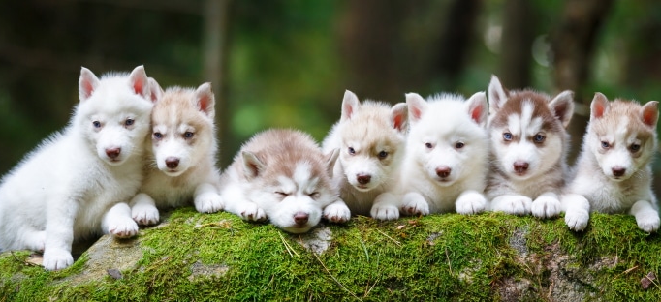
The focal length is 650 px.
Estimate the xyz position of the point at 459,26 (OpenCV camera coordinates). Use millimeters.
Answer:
(2938, -2827, 14706)

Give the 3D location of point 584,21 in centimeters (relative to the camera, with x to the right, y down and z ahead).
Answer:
(317, -161, 802)

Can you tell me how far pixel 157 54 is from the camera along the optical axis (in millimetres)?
11613

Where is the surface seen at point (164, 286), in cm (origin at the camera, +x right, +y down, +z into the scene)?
(-109, 90, 430)

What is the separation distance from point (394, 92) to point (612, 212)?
7.92 meters

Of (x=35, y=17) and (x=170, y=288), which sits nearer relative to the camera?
(x=170, y=288)

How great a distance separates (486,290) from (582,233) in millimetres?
815

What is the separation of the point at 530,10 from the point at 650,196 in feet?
25.1

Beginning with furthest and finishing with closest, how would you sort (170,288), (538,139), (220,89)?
(220,89) > (538,139) > (170,288)

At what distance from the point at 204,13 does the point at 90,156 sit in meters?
6.48

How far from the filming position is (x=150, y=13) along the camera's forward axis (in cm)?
1133

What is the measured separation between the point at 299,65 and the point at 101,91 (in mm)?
10447

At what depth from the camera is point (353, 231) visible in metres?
4.67

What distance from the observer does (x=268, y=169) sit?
485 centimetres

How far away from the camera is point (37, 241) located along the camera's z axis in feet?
16.6

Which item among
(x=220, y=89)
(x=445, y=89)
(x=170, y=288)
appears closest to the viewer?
(x=170, y=288)

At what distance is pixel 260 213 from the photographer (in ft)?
15.5

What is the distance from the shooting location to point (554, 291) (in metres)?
4.40

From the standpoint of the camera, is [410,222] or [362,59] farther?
[362,59]

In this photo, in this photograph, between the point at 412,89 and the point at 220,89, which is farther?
the point at 412,89

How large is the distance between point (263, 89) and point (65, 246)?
34.6ft

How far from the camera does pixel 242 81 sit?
15266mm

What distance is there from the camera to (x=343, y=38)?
522 inches
